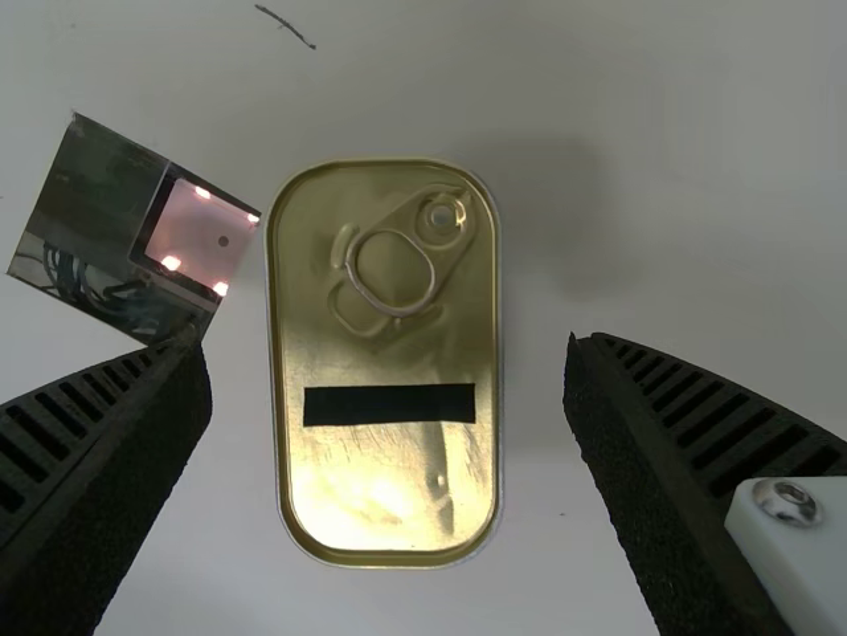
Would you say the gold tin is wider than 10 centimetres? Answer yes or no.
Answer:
No
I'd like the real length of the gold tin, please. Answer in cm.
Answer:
10.0
